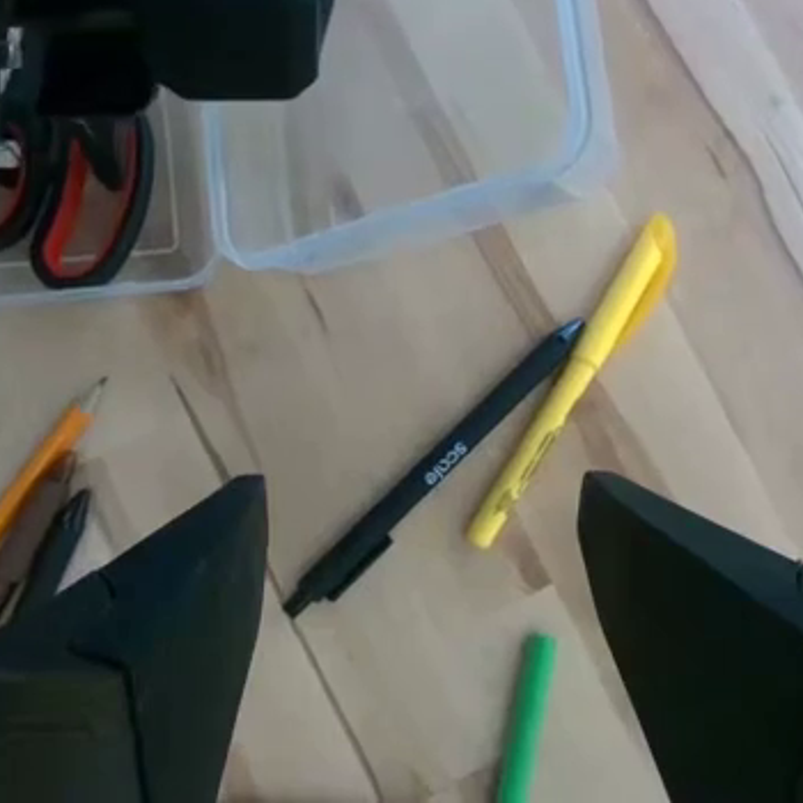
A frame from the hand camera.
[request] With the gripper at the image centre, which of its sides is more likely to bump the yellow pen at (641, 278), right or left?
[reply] right
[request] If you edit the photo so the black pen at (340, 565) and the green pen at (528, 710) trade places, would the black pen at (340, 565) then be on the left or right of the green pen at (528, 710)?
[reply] right
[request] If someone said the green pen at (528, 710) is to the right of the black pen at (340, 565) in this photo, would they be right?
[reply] yes
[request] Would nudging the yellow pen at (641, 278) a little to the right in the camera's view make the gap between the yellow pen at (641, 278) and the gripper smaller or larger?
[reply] larger
